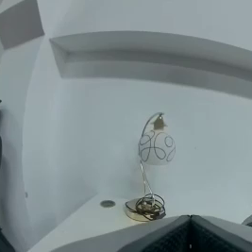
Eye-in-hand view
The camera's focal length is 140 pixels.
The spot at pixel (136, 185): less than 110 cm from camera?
Yes.
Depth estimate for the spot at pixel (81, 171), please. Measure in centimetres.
Approx. 78 cm.
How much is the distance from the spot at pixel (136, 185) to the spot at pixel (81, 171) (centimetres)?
Approx. 30 cm.
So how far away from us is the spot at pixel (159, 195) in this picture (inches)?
Approx. 25 in.
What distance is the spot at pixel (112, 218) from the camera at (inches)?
Approx. 20 in.
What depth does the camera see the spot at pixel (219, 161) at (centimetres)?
Approx. 55 cm.
